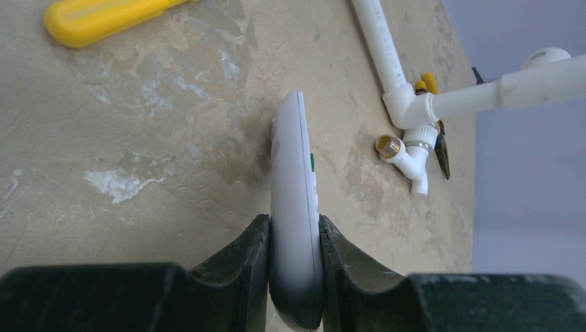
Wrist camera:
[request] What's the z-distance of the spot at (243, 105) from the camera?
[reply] 20.2 cm.
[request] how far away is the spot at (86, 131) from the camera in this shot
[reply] 13.6 cm.
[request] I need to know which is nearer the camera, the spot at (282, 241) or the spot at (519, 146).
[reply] The spot at (282, 241).
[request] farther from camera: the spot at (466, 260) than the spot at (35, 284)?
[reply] Yes.
